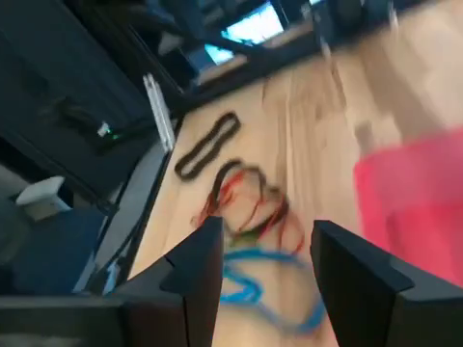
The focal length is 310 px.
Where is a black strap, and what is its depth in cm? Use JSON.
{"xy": [228, 120], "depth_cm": 54.7}
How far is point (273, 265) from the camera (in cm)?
30.9
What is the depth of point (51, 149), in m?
2.17
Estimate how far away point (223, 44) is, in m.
0.55
